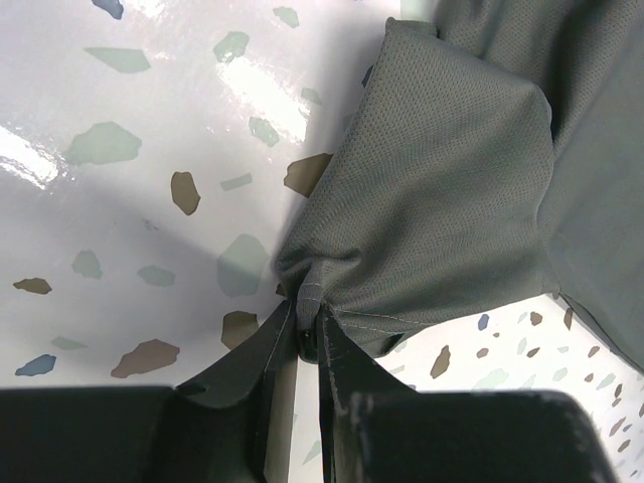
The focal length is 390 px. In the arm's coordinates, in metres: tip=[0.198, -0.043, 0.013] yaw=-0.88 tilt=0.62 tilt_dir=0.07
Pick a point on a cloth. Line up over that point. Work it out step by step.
Cloth: pixel (479, 188)
Where the gripper would land: (306, 309)
Error right in the picture ~ 0.074 m
Error up in the picture ~ 0.041 m
Picture right, in the arm's axes = (cos(yaw), sin(yaw)) = (cos(-0.88), sin(-0.88)) = (0.637, -0.771)
Picture up, in the arm's axes = (-sin(yaw), cos(yaw)) = (0.771, 0.637)
Move = error right * picture right + error up * picture up = 0.074 * (0.637, -0.771) + 0.041 * (0.771, 0.637) = (0.079, -0.031) m
Target = tip + move = (0.198, -0.043) + (0.079, -0.031) = (0.277, -0.074) m
Distance to move = sqrt(0.079**2 + (-0.031)**2) = 0.085 m
Lined up before the move (within 0.02 m)? 0.085 >= 0.02, so no
